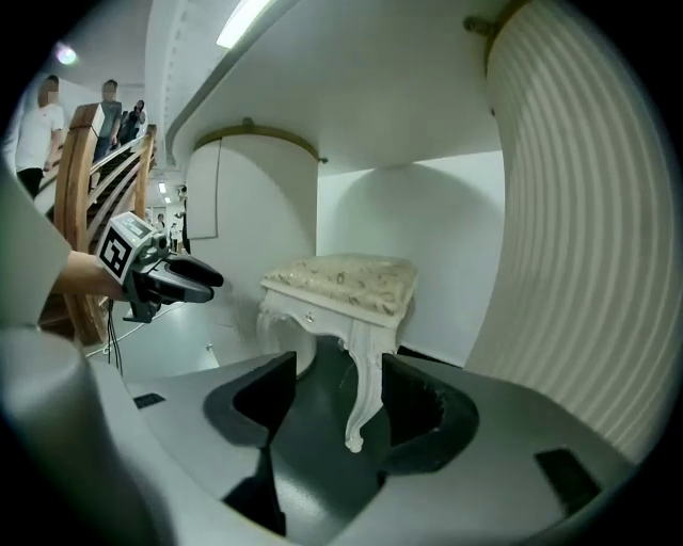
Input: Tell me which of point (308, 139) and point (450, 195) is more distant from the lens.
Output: point (450, 195)
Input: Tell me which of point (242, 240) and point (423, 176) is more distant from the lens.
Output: point (423, 176)
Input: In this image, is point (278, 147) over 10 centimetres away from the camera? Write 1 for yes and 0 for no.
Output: 1
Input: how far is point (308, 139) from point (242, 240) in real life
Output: 29.9 centimetres
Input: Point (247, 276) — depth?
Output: 33.3 centimetres
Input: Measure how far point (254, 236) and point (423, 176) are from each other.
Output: 51.5 centimetres
